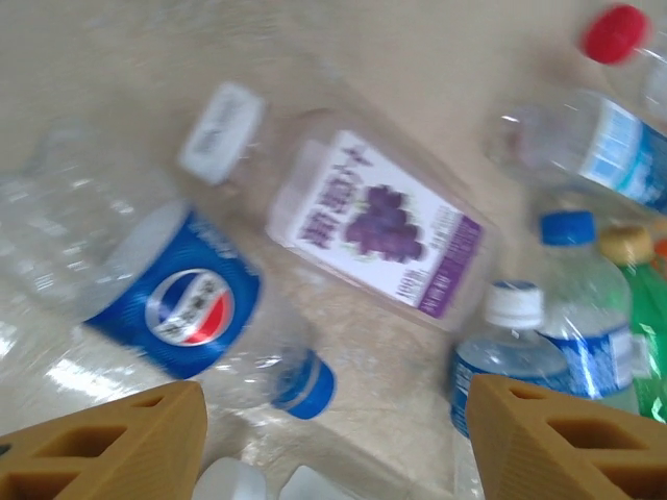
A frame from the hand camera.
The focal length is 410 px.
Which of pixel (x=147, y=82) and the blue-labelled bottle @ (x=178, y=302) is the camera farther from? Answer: pixel (x=147, y=82)
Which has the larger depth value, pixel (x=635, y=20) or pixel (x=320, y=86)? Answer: pixel (x=635, y=20)
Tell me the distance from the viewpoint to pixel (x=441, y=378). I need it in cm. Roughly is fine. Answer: 26
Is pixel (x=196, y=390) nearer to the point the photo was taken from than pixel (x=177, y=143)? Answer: yes
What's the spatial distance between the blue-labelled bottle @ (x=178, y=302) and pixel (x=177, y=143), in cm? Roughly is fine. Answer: 8
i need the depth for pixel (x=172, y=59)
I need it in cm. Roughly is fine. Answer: 18
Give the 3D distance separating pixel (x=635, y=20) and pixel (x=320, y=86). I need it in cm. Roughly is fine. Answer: 20
